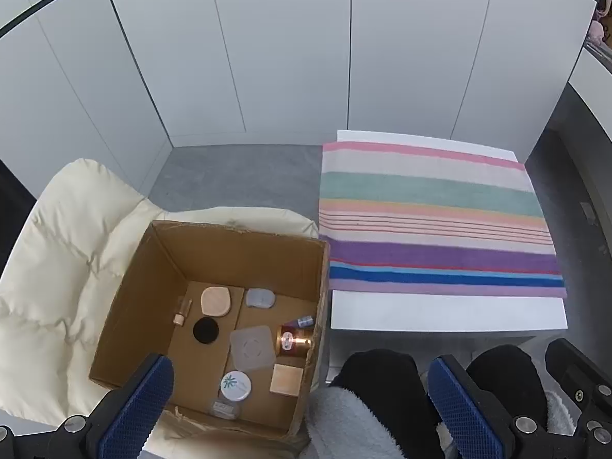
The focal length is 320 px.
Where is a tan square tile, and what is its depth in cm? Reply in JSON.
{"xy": [286, 379], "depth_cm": 51.9}
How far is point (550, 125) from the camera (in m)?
1.444
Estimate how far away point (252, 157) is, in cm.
140.8
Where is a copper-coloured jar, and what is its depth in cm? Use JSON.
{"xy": [295, 340], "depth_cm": 54.8}
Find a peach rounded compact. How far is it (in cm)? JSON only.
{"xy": [215, 301], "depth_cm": 61.6}
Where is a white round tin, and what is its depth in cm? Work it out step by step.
Position in the image: (236, 385)
Edges: (221, 379), (250, 393)
Size in the image = √((250 − 221)² + (393 − 379)²) = 32 px
Real size ≈ 5.8 cm
Depth = focal length × real size / size in the image = 320 × 5.8 / 32 = 58.0 cm
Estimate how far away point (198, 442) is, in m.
0.421
